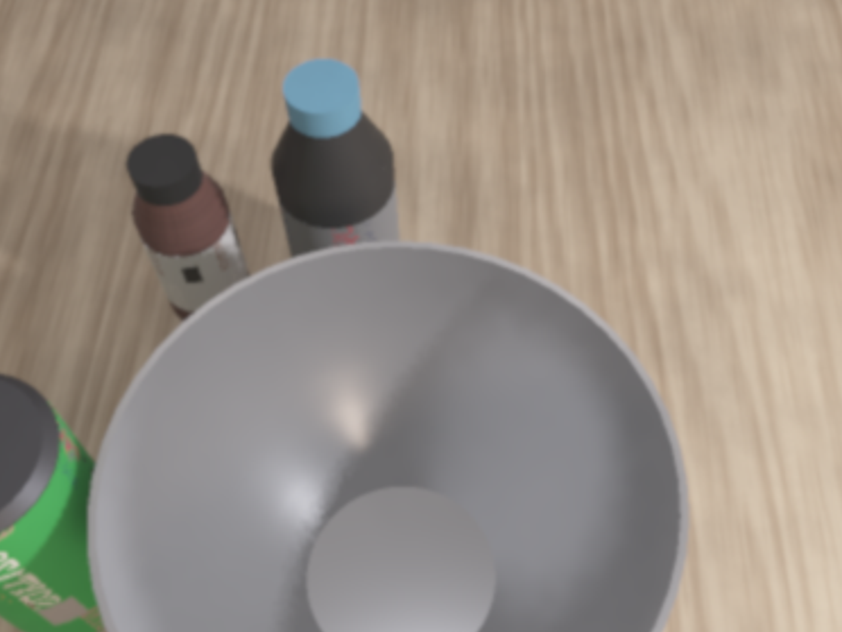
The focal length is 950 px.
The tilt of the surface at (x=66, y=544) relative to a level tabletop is 90°.
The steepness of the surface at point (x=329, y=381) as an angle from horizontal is 57°.
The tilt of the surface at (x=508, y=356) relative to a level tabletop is 65°.
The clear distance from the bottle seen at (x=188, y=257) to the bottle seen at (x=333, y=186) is 2.4 centimeters.
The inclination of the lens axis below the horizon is 57°.
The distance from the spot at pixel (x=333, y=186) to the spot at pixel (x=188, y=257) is 8.4 centimeters.
